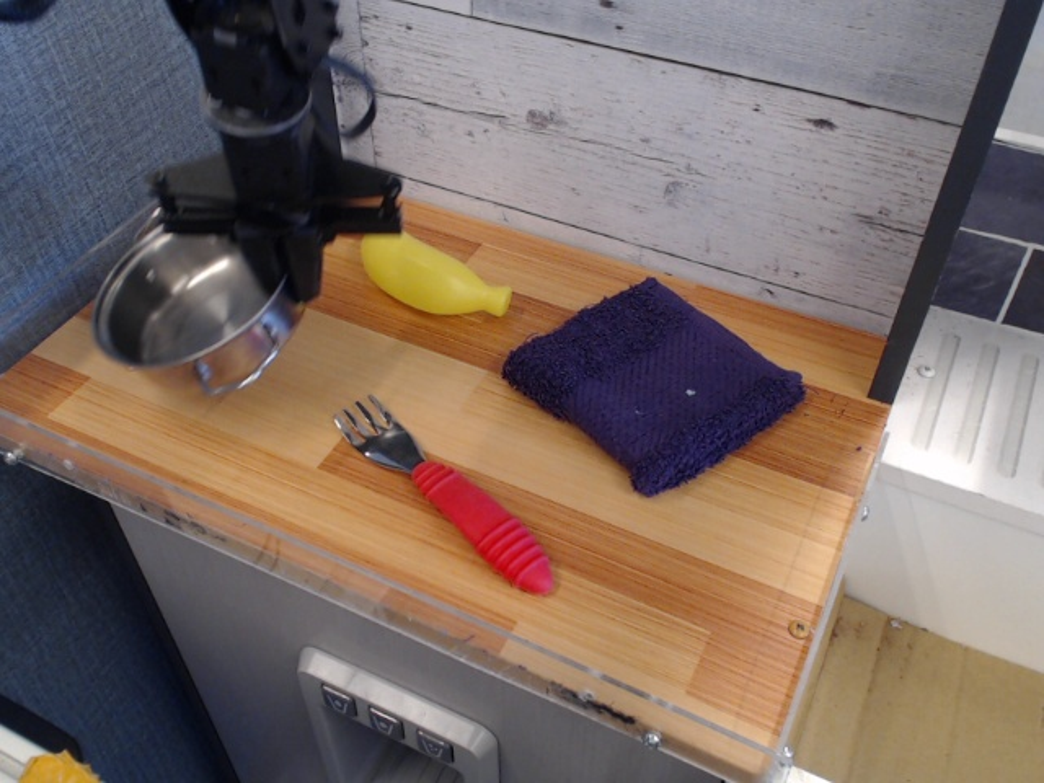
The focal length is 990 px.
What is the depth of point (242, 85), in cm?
35.7
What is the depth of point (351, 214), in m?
0.428
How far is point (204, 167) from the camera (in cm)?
41.4
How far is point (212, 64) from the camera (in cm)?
35.3
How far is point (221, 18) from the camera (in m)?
0.345
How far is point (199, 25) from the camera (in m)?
0.342
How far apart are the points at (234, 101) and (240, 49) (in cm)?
2.6
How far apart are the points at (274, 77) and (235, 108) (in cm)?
2.4
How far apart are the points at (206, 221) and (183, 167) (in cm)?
2.4
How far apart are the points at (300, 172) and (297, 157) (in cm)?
0.8
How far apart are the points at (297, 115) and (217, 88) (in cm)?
2.9
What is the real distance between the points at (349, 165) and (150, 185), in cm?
8.1
